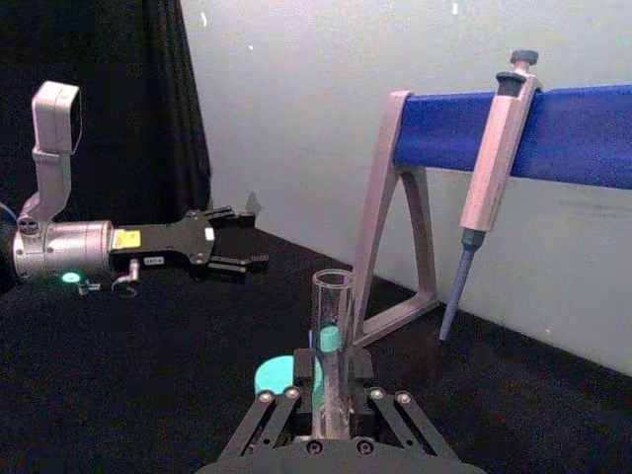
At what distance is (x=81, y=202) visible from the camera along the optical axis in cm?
88.0

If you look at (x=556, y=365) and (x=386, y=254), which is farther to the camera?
(x=386, y=254)

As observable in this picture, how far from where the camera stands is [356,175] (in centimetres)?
61.6

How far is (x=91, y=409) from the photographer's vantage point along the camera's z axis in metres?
0.355

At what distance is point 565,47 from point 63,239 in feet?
1.641

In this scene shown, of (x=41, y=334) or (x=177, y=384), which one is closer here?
(x=177, y=384)

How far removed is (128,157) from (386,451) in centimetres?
98.2

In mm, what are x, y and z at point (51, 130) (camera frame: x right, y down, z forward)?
(-190, -78, 280)

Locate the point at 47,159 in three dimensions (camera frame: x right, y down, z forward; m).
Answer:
(-0.203, -0.060, 0.294)

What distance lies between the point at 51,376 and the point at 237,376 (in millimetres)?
197

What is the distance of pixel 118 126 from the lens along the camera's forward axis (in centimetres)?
90.2

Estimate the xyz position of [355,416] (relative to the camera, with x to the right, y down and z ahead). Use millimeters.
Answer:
(15, 64, 138)

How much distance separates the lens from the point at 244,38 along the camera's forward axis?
75.6 cm

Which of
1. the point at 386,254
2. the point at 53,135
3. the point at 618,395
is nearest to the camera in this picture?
the point at 53,135

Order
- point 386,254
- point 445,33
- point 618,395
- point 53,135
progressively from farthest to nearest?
point 386,254, point 445,33, point 618,395, point 53,135

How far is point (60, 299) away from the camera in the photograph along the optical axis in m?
0.574

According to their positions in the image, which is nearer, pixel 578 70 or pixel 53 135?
pixel 53 135

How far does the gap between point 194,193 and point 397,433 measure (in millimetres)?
955

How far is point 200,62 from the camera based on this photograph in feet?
2.977

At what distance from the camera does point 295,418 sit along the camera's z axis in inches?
5.18

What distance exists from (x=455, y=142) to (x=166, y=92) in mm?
798

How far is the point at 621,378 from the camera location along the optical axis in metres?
0.376

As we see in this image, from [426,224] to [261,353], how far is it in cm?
24.3
